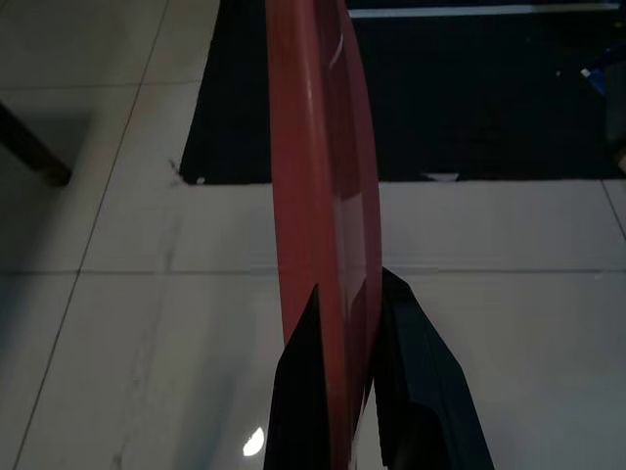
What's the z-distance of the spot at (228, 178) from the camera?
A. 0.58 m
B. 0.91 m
B. 0.91 m
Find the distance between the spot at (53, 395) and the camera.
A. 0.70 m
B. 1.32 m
A. 0.70 m
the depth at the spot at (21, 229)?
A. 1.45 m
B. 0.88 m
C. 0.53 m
B. 0.88 m
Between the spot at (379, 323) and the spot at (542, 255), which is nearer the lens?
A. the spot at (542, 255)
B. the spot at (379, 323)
B. the spot at (379, 323)
